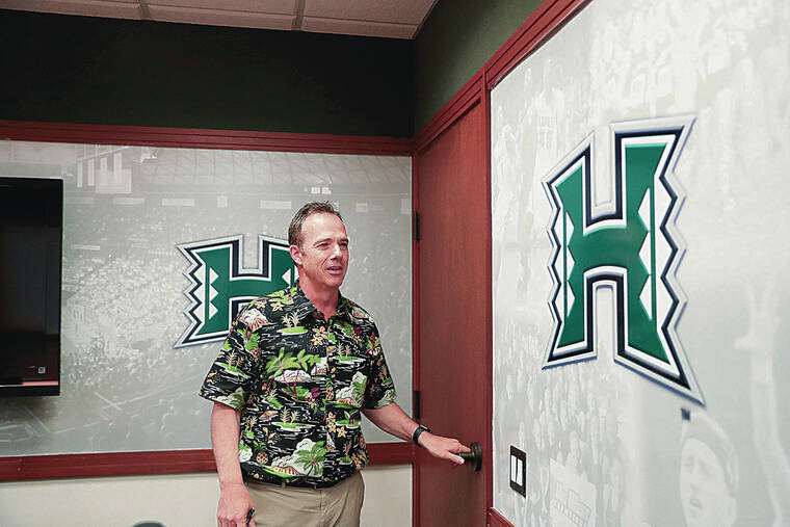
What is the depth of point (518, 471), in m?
1.727
